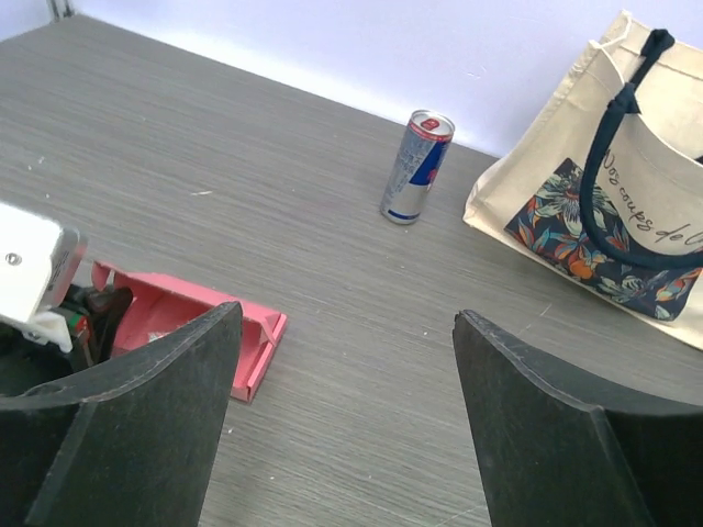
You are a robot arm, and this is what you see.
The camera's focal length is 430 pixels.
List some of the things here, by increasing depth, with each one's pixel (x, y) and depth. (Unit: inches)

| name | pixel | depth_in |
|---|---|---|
| beige canvas tote bag | [603, 189] | 16.7 |
| silver blue drink can | [428, 135] | 18.3 |

